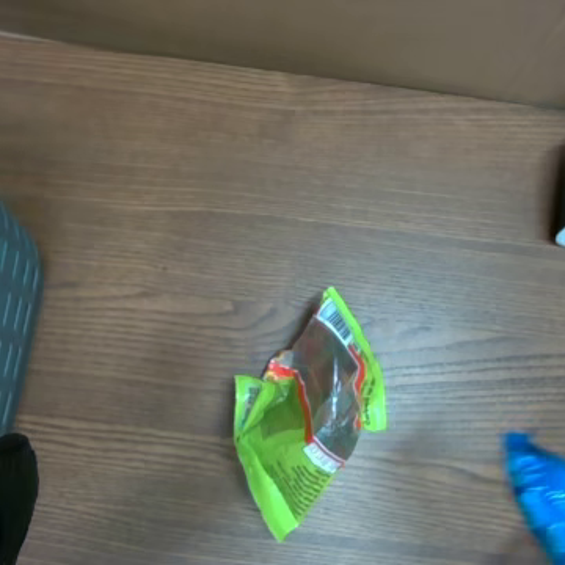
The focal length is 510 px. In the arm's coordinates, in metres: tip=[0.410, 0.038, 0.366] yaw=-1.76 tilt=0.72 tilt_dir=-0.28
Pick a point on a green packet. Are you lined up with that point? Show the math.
Green packet: pixel (306, 408)
Where the gripper would land if it went straight down: (265, 431)
Gap right in the image ≈ 0.032 m
Gap up in the image ≈ 0.018 m
Image right, in the arm's axes = (cos(yaw), sin(yaw)) = (cos(-1.76), sin(-1.76)) = (-0.188, -0.982)
Image up, in the arm's axes = (-sin(yaw), cos(yaw)) = (0.982, -0.188)
Move = gap right * image right + gap up * image up = 0.032 * (-0.188, -0.982) + 0.018 * (0.982, -0.188) = (0.012, -0.035) m
Target = tip + move = (0.410, 0.038) + (0.012, -0.035) = (0.422, 0.003) m
Length of the move = sqrt(0.012^2 + (-0.035)^2) = 0.037 m
Lined up (within 0.02 m)? 0.037 >= 0.02, so no
